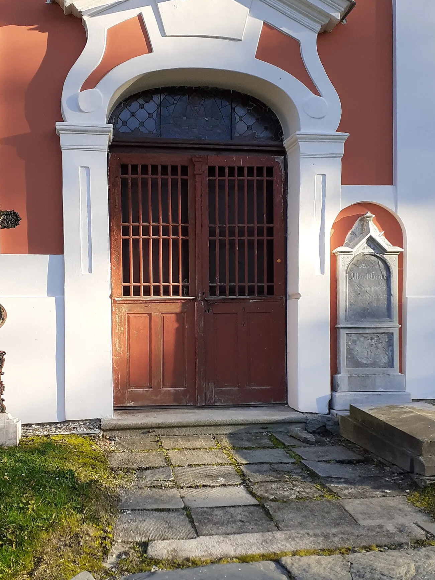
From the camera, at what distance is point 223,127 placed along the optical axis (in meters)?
6.52

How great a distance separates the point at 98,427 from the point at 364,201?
338cm

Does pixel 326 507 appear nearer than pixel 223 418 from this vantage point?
Yes

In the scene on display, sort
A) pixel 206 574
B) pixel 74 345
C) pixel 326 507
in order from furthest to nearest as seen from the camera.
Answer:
1. pixel 74 345
2. pixel 326 507
3. pixel 206 574

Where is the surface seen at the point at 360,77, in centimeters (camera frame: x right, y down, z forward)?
(141, -209, 637)

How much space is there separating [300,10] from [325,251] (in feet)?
7.58

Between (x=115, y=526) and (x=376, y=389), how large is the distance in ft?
11.1

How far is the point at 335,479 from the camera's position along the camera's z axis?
428 centimetres

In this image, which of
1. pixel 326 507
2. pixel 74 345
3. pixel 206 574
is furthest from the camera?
pixel 74 345

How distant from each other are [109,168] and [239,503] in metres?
3.68

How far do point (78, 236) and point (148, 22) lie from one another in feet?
6.97

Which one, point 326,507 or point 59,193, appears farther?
point 59,193

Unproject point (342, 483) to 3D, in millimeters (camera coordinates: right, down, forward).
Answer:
(853, 1317, 4198)

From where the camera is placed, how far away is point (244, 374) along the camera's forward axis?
634cm

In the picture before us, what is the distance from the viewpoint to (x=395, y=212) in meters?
6.32

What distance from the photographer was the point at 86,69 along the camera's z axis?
5.81 m

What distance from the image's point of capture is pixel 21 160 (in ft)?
18.9

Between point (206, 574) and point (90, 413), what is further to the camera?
point (90, 413)

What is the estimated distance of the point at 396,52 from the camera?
637cm

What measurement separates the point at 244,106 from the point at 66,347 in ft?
10.1

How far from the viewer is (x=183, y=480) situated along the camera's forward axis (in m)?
4.21

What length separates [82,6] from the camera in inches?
227

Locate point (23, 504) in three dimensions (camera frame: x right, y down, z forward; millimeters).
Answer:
(-1076, 1187, 3355)
